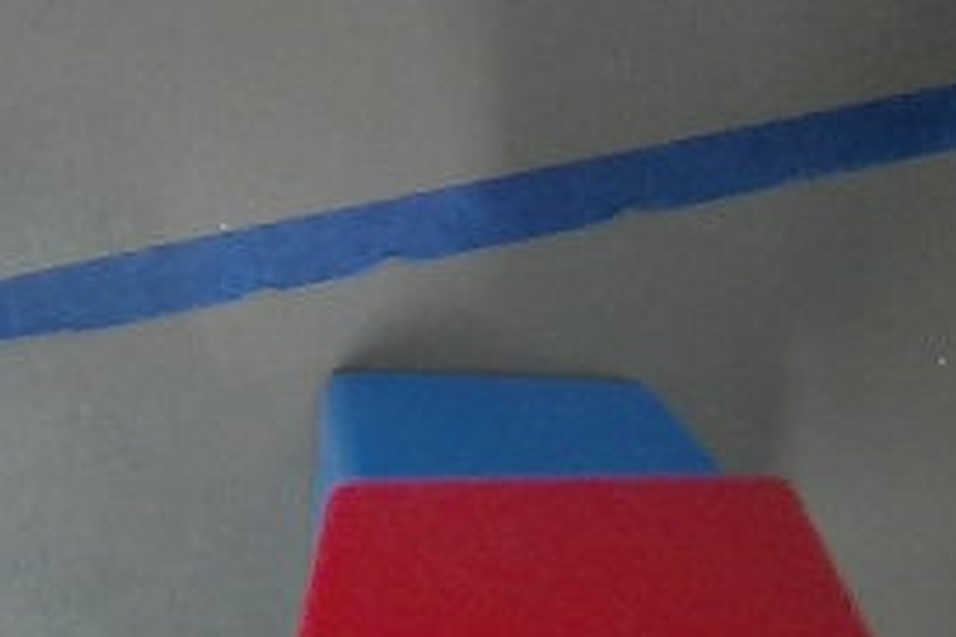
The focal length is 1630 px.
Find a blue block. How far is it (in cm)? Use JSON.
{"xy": [393, 425], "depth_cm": 21.4}
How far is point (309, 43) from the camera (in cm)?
22.2
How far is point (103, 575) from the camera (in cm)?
23.5
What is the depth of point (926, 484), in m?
0.25
